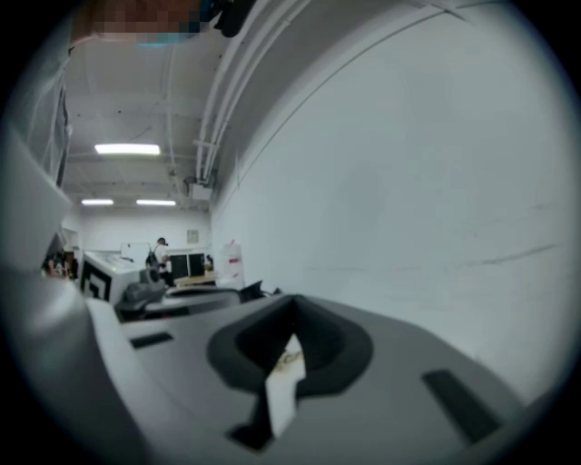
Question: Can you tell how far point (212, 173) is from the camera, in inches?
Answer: It's 130.1 in away.

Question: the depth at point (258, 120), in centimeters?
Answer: 137.1 cm from the camera.

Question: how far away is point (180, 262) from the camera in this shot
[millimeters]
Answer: Roughly 2166 mm from the viewpoint.

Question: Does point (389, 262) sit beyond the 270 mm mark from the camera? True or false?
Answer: True

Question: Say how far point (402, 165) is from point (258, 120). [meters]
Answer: It's about 1.675 m.

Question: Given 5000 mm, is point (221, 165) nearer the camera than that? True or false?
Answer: True

